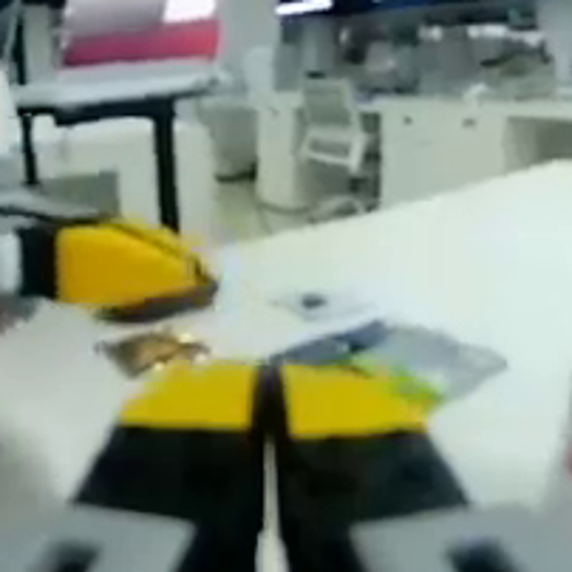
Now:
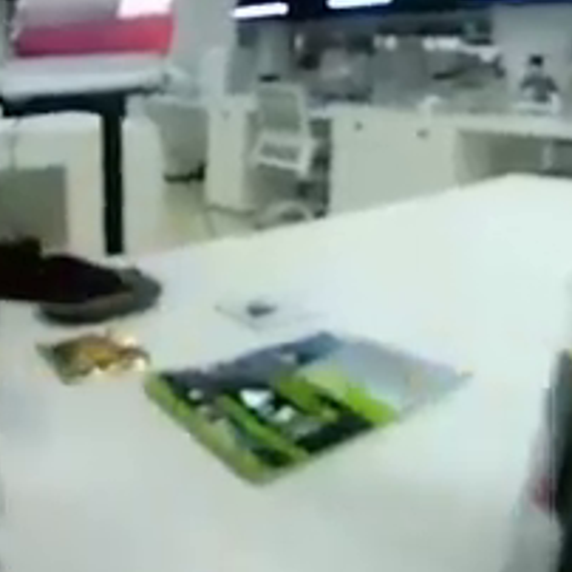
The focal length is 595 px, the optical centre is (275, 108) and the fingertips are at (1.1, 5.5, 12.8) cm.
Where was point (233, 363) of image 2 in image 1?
[289, 354]
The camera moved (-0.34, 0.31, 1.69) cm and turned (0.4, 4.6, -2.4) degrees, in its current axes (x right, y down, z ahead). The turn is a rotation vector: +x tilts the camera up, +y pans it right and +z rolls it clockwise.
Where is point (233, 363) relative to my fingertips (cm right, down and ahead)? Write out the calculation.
In image 1: (289, 354)
Lens distortion: too large to triangulate
Depth by eye ≈ 36.0 cm
Right of the camera ≈ -2.7 cm
Down from the camera ≈ 16.6 cm
From the fingertips = (right, down, depth) - fingertips = (-2.7, 16.6, 36.0) - (1.1, 5.5, 12.8) = (-3.8, 11.1, 23.2) cm
Between the fingers? no
